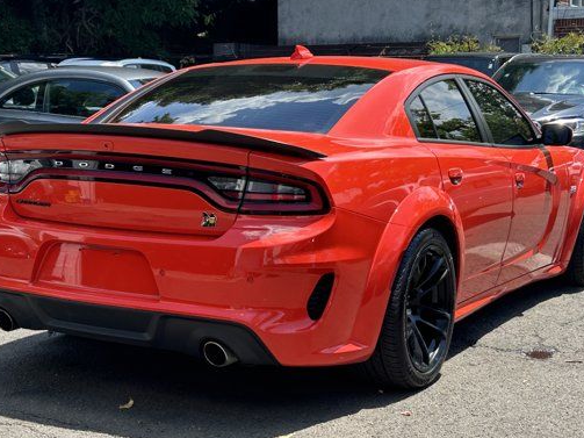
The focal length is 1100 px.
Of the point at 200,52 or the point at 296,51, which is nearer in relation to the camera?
the point at 296,51

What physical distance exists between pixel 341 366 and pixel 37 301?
1.43 meters

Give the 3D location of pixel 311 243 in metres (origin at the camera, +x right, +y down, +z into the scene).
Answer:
(0.08, 0.10, 4.34)

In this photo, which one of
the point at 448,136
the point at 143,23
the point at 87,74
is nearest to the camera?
the point at 448,136

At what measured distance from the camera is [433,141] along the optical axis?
5384 millimetres

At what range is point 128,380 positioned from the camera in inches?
204

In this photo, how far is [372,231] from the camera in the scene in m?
4.61

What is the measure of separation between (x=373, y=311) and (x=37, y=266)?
1.46 meters

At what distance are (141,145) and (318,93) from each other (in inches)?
42.2

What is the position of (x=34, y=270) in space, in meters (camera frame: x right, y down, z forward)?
(-1.12, 0.22, 4.75)

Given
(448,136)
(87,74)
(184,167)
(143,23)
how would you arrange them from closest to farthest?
(184,167), (448,136), (87,74), (143,23)

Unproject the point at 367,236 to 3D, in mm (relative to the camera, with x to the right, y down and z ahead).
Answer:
(313, 72, 4579)

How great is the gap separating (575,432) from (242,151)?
179 cm

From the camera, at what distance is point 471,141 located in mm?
5794

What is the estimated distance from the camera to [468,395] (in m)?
5.05

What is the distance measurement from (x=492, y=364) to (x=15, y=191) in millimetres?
2512

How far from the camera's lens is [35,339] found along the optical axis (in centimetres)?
588

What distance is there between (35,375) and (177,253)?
1.27 meters

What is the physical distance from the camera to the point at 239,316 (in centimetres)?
432

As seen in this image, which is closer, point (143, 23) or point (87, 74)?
point (87, 74)

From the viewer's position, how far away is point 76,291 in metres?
4.65

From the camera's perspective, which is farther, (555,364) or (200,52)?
(200,52)

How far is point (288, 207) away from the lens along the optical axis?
4373 millimetres
